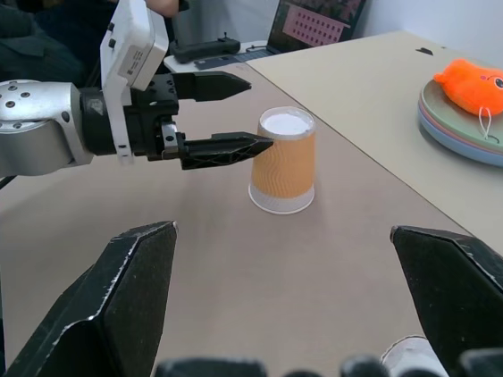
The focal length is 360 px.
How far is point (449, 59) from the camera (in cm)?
67.1
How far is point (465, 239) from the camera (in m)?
0.076
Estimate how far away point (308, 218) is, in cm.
35.3
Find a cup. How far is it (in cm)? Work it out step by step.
Position in the image: (280, 188)
Opposite edges: (280, 214), (284, 107)
Size in pixels = sqrt((284 - 280)**2 + (214 - 107)**2) = 107 px
Real size ~ 10.3 cm
Distance from the camera = focal length * real size / size in pixels = 360 * 10.3 / 107 = 34.7 cm
